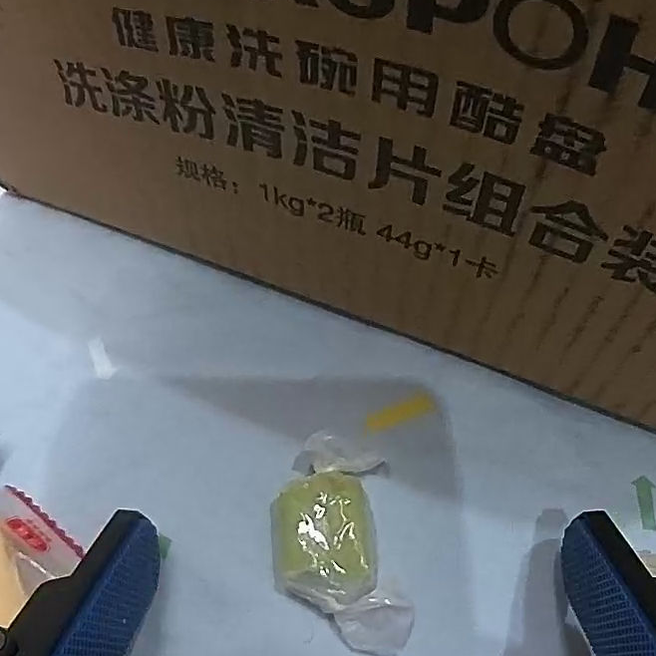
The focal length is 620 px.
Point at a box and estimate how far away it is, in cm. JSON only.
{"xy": [608, 31], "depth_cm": 6.8}
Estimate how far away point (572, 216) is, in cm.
9.7
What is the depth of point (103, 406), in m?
0.14
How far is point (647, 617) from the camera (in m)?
0.08
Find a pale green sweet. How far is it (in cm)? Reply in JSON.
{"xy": [326, 562], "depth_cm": 11.5}
